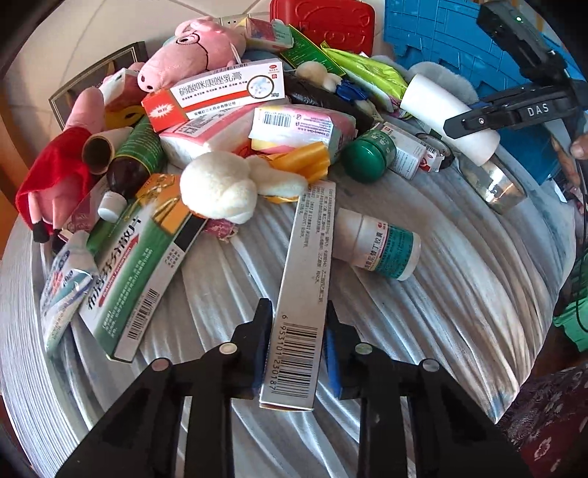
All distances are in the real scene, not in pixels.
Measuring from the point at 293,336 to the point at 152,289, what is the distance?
94 mm

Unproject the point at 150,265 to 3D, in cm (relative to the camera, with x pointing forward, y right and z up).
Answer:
(12.0, -8.9, -1.0)

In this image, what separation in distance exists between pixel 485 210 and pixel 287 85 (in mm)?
258

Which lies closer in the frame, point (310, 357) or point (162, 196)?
point (310, 357)

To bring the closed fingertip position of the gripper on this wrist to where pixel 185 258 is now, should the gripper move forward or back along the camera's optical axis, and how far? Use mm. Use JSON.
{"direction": "forward", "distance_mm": 22}

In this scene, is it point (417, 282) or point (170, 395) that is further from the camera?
point (417, 282)

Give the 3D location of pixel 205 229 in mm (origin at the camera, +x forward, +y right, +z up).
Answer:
(162, -66, 14)

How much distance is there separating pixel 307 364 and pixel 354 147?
0.169 m

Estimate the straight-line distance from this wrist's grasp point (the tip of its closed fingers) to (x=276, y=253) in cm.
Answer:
4.2

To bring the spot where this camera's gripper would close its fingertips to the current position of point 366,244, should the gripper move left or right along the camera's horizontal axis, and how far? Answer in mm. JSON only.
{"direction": "right", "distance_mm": 44}

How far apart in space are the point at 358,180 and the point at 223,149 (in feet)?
0.402

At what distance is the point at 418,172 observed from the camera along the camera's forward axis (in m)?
0.207

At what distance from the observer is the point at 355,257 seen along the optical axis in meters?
0.134

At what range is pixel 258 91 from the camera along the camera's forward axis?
17.1 centimetres

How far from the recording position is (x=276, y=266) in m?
0.150

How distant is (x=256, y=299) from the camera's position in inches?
5.43

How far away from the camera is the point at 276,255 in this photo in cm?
15.5

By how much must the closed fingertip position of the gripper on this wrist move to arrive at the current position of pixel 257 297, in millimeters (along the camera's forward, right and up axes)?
(8, -22, 4)

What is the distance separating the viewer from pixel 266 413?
3.90 inches

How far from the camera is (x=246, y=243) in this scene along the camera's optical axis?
15.9 centimetres

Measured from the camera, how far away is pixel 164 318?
127mm

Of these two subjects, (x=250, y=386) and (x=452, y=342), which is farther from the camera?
(x=452, y=342)

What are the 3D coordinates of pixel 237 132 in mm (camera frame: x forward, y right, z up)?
(169, -47, 98)

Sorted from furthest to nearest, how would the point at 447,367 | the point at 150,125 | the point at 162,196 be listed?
the point at 150,125
the point at 162,196
the point at 447,367

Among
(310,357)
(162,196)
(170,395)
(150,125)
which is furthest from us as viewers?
(150,125)

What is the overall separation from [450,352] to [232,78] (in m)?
0.277
